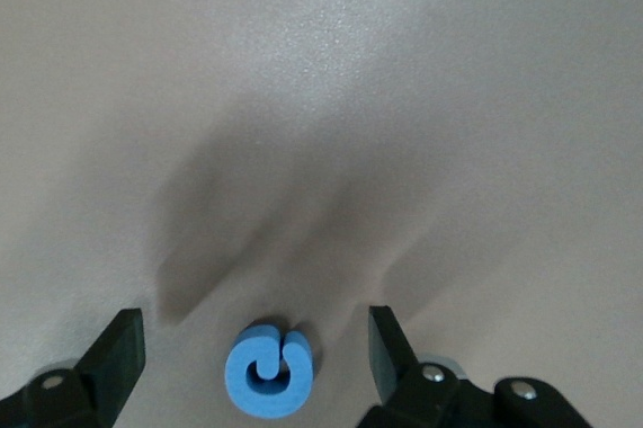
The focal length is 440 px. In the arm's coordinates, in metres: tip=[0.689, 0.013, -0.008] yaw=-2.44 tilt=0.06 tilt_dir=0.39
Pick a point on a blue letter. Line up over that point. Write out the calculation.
Blue letter: pixel (269, 372)
Where the gripper would land: (256, 318)
Offset right in the image ~ 0.005 m
Offset up in the image ~ -0.016 m
Image right, in the arm's axes = (cos(yaw), sin(yaw)) = (cos(-2.44), sin(-2.44)) = (-0.764, -0.645)
Image up, in the arm's axes = (-sin(yaw), cos(yaw)) = (0.645, -0.764)
Move = offset right * image right + offset up * image up = 0.005 * (-0.764, -0.645) + (-0.016) * (0.645, -0.764) = (-0.014, 0.009) m
New position = tip + move = (0.689, 0.013) + (-0.014, 0.009) = (0.675, 0.022) m
Length of the move = sqrt((-0.014)**2 + 0.009**2) = 0.017 m
Lined up to begin with (within 0.02 m)? 0.017 < 0.02, so yes
